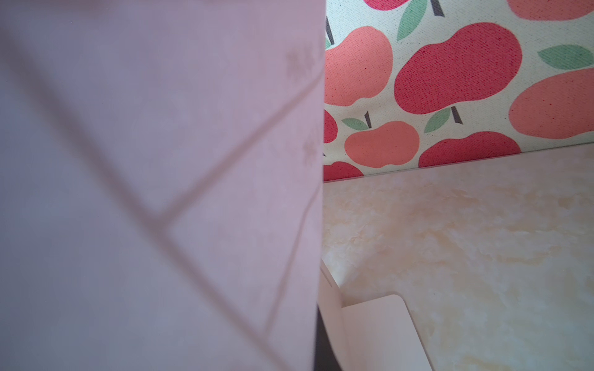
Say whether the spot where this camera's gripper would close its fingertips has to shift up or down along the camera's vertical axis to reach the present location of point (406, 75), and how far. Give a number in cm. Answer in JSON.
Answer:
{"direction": "up", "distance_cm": 24.1}

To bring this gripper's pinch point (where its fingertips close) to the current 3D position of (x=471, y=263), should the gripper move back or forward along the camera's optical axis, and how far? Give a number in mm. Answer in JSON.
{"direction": "forward", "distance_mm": 253}

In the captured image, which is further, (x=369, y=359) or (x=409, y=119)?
(x=409, y=119)

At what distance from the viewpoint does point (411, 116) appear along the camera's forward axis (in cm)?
46.2

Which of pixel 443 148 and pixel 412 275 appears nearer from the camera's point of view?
pixel 412 275

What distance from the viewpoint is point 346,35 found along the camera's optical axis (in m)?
0.40

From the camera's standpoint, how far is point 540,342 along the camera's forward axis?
0.861 ft

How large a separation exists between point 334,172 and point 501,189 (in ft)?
1.31

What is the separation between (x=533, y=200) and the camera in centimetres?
35.0

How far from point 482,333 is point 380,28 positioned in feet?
1.57

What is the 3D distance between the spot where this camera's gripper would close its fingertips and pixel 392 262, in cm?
39.2

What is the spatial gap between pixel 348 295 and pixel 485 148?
416mm

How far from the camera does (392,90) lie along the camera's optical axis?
439mm

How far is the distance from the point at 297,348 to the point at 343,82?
481mm

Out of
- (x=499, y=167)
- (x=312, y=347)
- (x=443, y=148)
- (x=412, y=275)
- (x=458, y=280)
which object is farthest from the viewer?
(x=443, y=148)

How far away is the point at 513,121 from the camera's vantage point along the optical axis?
1.290ft

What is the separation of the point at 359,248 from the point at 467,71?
383 mm

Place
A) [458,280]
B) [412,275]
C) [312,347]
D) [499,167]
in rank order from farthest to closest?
[499,167] → [412,275] → [458,280] → [312,347]

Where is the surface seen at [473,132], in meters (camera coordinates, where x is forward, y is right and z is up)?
(0.436, 0.368, 0.091)

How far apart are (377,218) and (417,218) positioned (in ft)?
0.28

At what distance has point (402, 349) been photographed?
332 millimetres

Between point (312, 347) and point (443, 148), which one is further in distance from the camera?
point (443, 148)

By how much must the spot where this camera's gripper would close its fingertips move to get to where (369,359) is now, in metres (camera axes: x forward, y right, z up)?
(0.255, 0.119, -0.234)

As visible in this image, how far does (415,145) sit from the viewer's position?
50.7cm

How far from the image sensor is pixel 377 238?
1.547 ft

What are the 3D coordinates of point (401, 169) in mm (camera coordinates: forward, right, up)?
(574, 285, 24)

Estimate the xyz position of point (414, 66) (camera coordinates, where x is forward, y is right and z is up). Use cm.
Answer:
(39.3, 22.0, 19.8)
